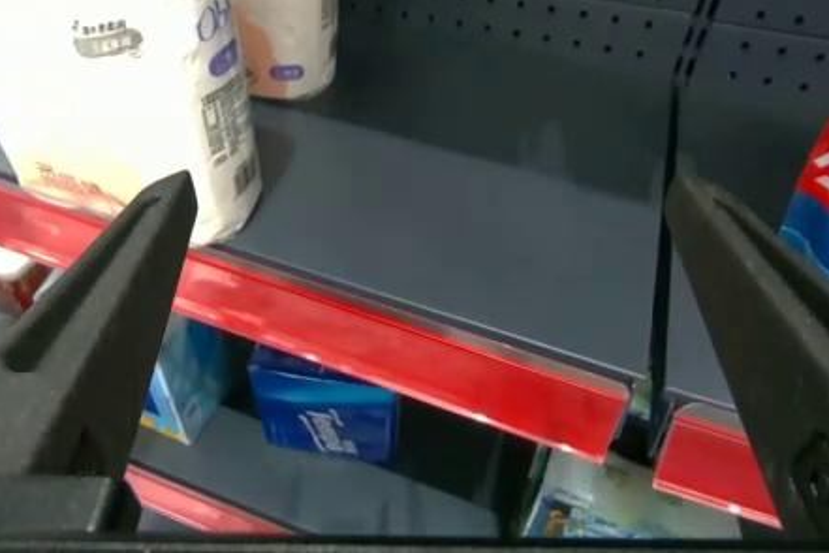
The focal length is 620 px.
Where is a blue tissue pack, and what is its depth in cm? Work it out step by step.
Location: (329, 414)
Edges: (254, 390), (395, 437)
Apparent size = √((395 - 254)² + (437 - 390)²) = 149 px
Physical size ≈ 13.9 cm
Distance from the camera = focal length × physical size / apparent size = 620 × 13.9 / 149 = 57.8 cm
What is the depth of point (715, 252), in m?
0.106
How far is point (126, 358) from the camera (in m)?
0.092
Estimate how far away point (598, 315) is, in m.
0.307
